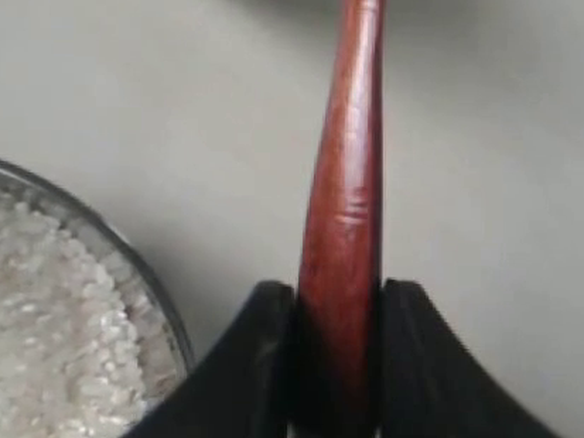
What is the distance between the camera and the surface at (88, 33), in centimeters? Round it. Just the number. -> 21
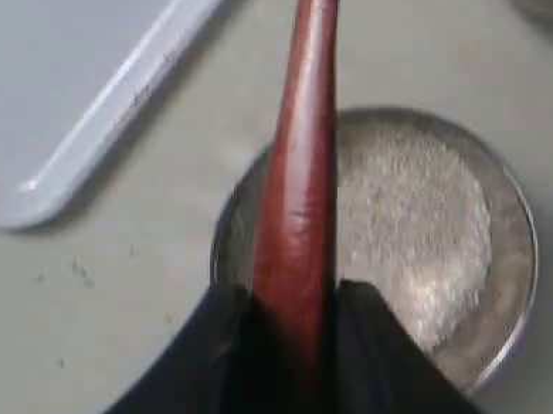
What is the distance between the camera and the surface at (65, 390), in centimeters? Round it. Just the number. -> 35
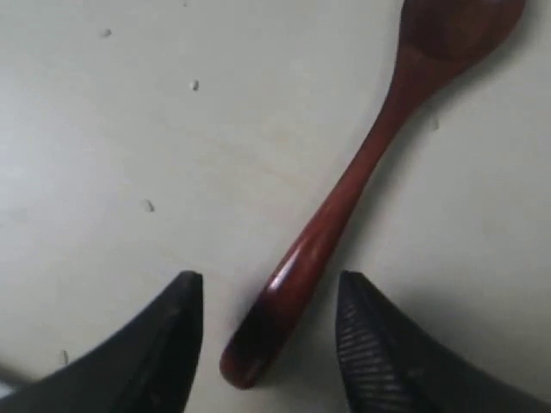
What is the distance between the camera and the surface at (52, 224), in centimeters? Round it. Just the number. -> 15
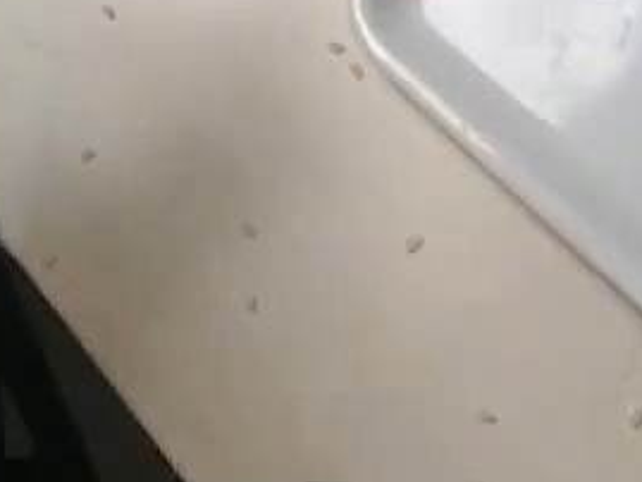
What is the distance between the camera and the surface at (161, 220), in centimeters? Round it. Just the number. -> 37
